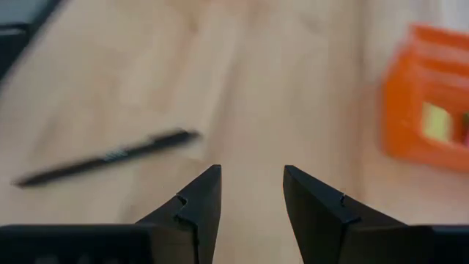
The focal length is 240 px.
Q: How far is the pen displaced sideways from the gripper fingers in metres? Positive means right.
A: -0.109
